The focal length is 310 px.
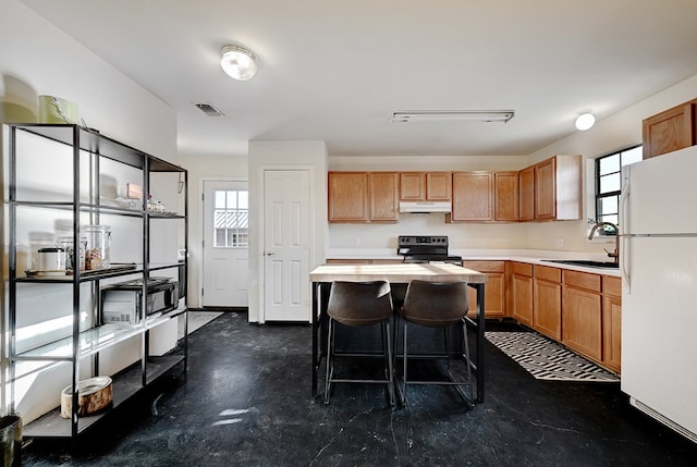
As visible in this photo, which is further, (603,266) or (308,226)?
(308,226)

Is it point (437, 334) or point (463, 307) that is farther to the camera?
point (437, 334)

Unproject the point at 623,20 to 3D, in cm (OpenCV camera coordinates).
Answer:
(160, -124, 179)

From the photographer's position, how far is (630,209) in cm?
210

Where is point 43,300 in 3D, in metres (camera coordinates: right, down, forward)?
(-1.79, 0.40, 1.80)

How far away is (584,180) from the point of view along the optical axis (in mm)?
3588

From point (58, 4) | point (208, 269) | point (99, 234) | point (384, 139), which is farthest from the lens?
point (208, 269)

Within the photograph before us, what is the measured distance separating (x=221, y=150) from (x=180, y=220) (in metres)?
1.16

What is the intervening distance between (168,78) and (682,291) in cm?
379

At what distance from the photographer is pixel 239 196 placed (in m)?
4.83

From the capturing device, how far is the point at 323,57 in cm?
215

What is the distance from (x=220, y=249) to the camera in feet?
15.7

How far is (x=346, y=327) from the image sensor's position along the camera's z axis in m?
2.64

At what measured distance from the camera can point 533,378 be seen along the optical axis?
8.34ft

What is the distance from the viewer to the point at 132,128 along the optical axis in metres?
2.55

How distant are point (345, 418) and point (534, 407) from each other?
1300mm

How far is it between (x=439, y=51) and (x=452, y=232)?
10.3 ft

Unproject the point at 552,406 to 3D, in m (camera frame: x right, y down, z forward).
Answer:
(1.41, 1.20, 2.12)

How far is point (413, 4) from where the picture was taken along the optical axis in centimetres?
166

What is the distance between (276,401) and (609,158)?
415cm

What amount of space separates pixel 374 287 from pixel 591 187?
3186 mm

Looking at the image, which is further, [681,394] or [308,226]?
[308,226]

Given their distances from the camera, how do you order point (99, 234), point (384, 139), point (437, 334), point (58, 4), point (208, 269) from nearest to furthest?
1. point (58, 4)
2. point (99, 234)
3. point (437, 334)
4. point (384, 139)
5. point (208, 269)
